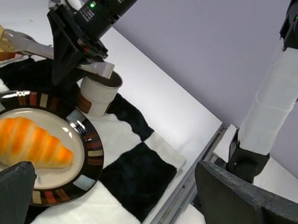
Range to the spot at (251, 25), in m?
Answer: about 0.761 m
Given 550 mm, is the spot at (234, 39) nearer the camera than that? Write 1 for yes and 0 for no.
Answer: 0
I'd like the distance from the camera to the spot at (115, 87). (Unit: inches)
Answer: about 20.6 in
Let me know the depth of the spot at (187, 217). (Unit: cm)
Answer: about 51.5 cm
